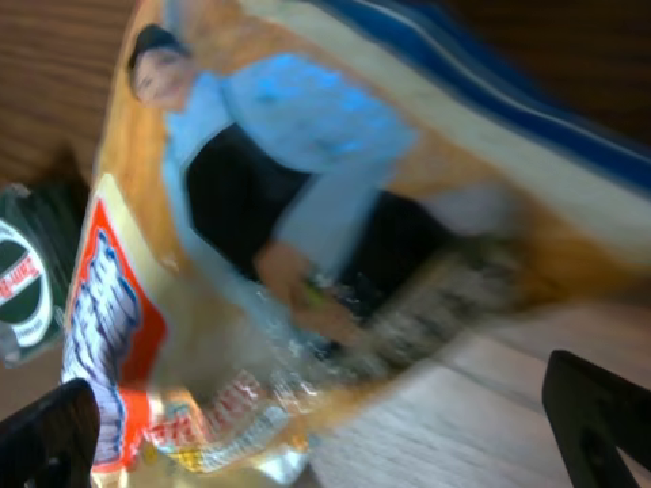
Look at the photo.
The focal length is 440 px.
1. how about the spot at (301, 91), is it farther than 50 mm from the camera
yep
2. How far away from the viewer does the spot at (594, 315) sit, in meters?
approx. 0.118 m
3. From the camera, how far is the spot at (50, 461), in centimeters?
approx. 7.7 cm
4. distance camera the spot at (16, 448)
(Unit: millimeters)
approx. 68 mm
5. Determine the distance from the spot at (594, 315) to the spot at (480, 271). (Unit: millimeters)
approx. 75 mm
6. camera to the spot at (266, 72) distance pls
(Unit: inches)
approx. 3.2 in
